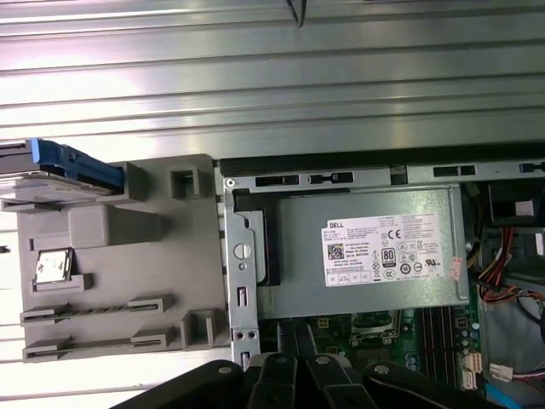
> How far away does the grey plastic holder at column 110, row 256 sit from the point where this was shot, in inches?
around 14.3 in
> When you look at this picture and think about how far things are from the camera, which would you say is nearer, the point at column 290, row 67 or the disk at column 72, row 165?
the disk at column 72, row 165
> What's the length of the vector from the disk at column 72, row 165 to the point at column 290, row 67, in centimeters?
around 25.3 cm
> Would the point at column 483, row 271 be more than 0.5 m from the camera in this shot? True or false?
false
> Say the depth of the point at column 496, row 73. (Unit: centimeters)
around 38.7 cm
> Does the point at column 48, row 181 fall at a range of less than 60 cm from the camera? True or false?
true
